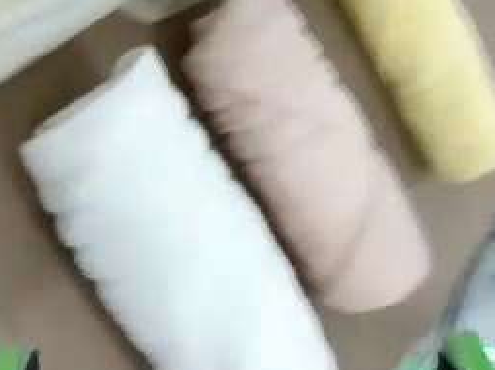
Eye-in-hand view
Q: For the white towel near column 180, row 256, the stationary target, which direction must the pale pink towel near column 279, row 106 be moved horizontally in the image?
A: Left.
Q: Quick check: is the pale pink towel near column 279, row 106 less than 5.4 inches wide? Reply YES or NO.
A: YES.
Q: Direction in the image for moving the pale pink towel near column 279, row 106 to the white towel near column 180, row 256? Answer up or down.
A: Down.
